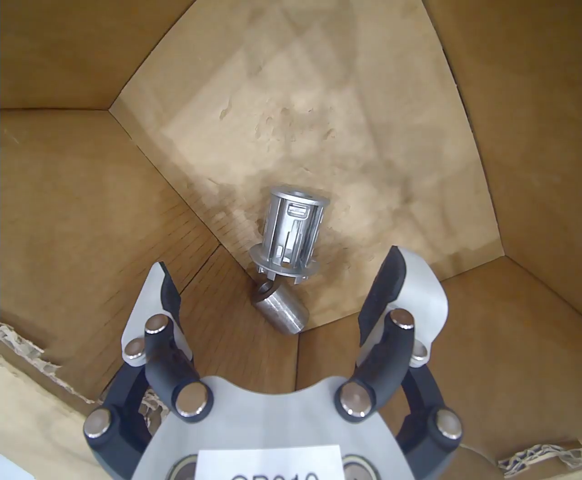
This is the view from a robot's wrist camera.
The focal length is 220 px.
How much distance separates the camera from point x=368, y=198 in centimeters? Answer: ~17.9cm
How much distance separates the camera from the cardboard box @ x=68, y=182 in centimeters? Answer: ~12.2cm
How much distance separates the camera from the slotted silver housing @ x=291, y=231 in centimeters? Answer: ~15.9cm
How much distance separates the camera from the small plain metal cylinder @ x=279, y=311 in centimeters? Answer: ~20.0cm
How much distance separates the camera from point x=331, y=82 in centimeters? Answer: ~14.6cm
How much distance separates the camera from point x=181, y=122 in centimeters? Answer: ~17.0cm
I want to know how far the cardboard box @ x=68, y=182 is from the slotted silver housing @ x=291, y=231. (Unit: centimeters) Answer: ~13.7cm
